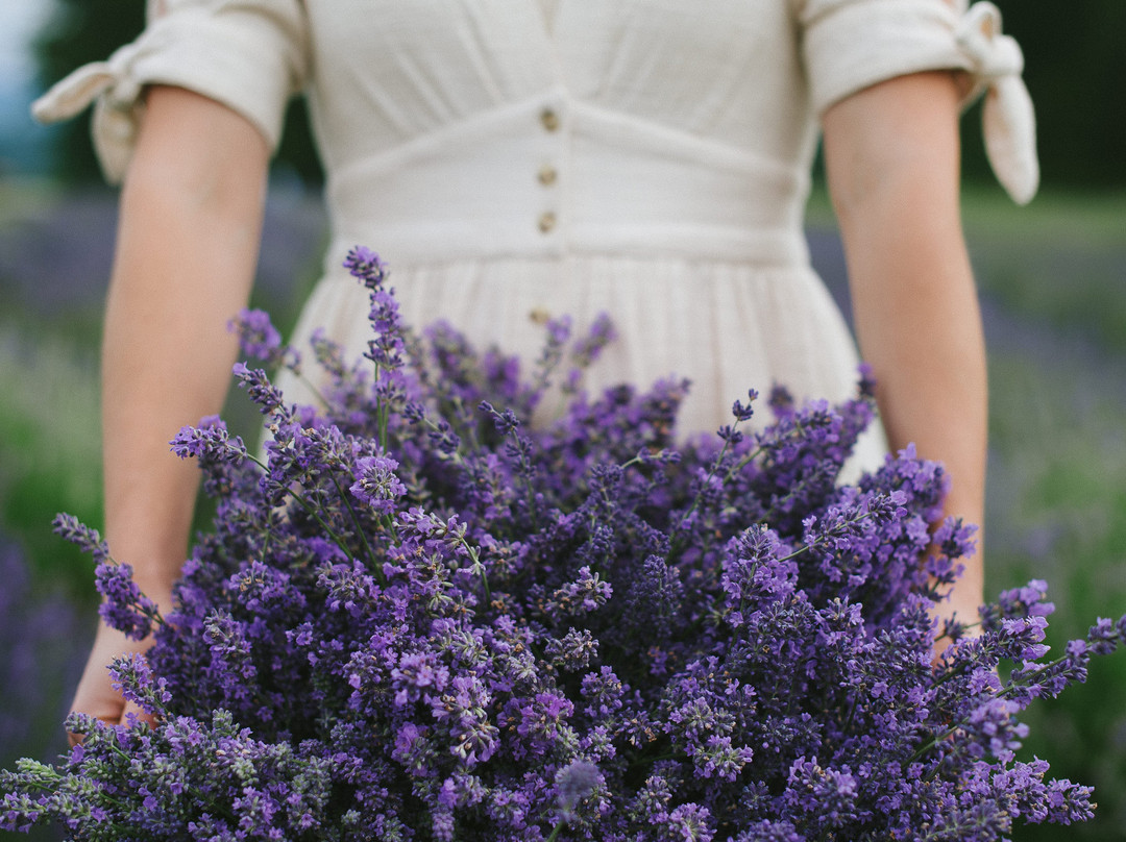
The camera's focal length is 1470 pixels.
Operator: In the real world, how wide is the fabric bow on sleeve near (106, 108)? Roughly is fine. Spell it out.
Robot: Seven centimetres.
